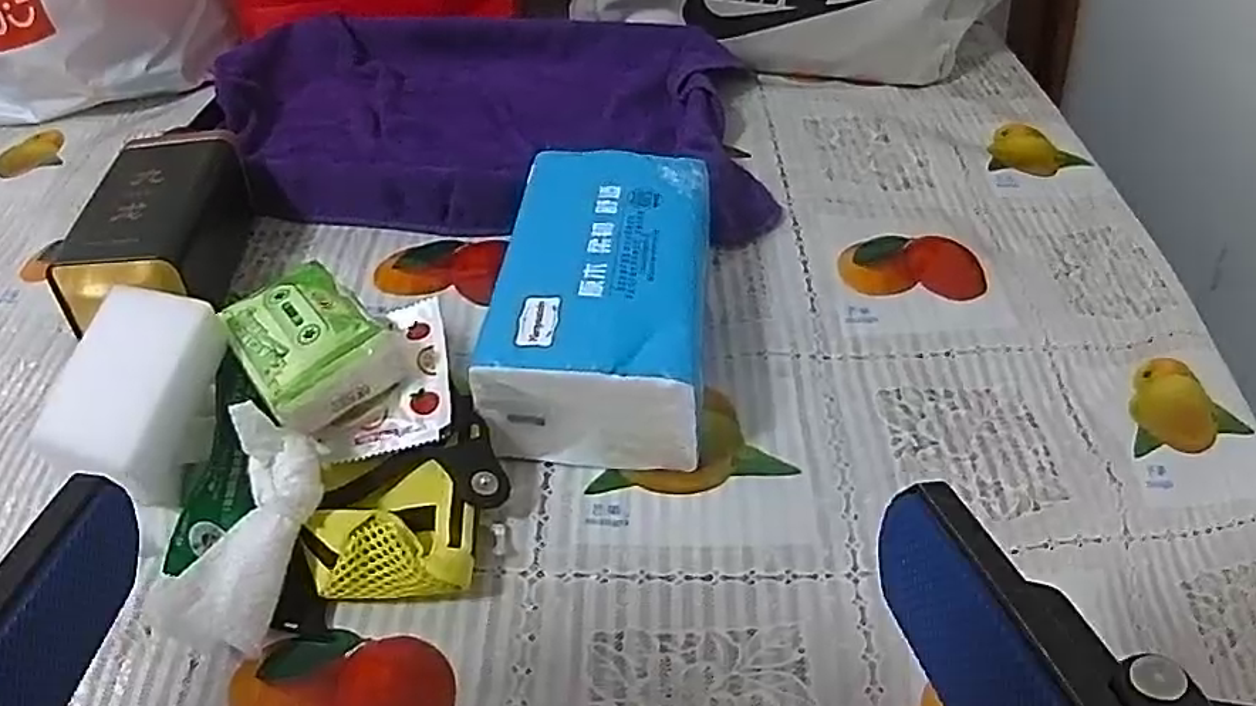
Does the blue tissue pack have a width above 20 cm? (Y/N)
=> N
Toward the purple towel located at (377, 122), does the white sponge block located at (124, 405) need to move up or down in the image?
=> up
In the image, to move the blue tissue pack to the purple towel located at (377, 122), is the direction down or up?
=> up
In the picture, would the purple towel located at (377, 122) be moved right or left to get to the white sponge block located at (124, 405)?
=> left
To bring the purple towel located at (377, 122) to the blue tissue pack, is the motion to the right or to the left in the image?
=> right
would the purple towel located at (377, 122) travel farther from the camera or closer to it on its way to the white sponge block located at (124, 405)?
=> closer
